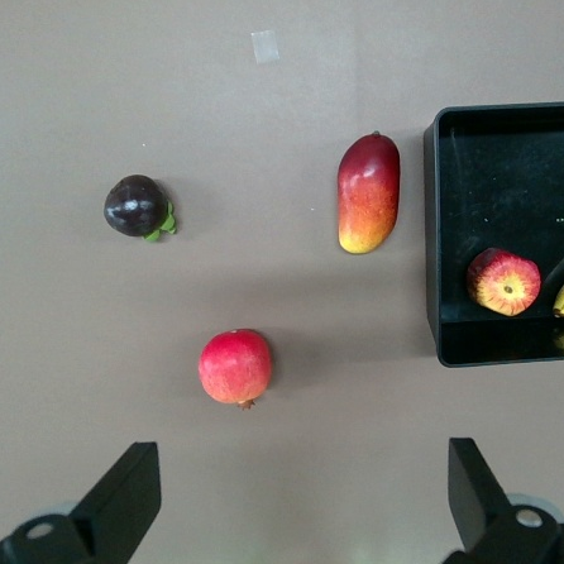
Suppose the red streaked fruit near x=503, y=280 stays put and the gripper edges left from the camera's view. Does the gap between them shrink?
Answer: no
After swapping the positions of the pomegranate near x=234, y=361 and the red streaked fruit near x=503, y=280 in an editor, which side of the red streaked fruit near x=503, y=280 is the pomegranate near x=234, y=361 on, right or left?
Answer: right
